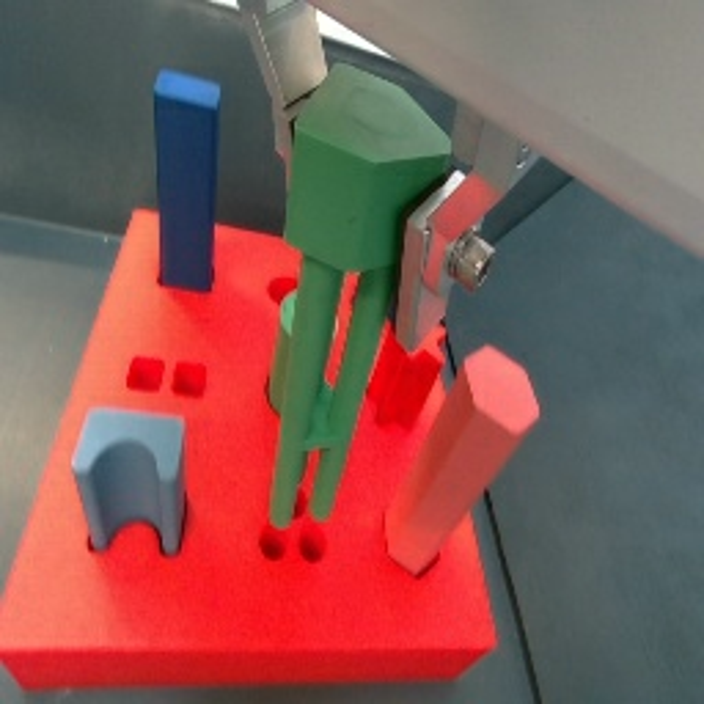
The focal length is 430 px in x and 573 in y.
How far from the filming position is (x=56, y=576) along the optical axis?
0.19 metres

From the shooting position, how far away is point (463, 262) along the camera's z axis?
0.364 feet

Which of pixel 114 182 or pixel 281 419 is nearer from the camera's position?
pixel 281 419

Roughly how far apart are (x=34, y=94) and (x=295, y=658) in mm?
348

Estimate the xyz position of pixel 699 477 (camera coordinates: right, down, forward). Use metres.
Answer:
(0.213, 0.056, 0.255)

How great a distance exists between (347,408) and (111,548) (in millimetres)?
123

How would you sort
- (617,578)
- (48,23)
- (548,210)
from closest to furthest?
(617,578)
(48,23)
(548,210)

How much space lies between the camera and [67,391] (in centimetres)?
28.5

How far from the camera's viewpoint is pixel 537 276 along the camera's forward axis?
379 mm

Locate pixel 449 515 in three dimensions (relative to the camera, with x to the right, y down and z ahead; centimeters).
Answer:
(4.8, 5.6, 19.6)

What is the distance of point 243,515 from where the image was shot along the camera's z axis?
222 millimetres

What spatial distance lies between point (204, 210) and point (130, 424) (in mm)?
120

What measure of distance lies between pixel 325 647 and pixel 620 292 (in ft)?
0.95

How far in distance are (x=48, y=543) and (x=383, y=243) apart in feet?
0.60

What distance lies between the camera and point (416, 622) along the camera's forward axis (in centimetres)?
21.7

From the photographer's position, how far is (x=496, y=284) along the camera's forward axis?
403 mm

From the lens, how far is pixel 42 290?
323 mm

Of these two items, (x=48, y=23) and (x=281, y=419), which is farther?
(x=48, y=23)

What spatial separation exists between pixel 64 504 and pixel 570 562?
0.963 feet

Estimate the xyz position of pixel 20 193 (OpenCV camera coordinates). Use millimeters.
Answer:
(-263, -97, 346)

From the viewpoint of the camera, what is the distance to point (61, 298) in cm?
32.3

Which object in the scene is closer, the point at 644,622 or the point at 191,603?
the point at 191,603

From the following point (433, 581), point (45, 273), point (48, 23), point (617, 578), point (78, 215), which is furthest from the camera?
point (78, 215)
